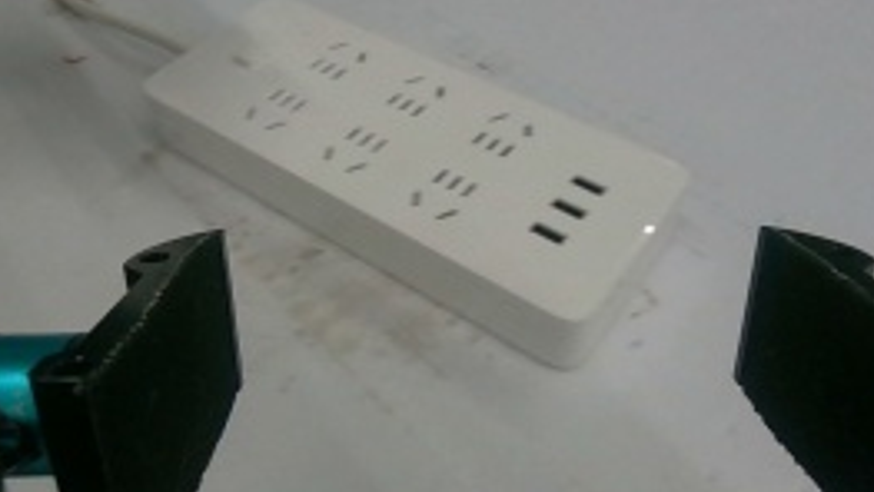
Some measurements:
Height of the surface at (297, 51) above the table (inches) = 1
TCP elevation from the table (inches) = 5
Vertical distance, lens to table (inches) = 9
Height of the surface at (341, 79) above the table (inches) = 1
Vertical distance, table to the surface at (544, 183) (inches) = 1
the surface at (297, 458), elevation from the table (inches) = 0
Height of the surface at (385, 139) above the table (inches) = 1
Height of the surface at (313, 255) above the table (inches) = 0
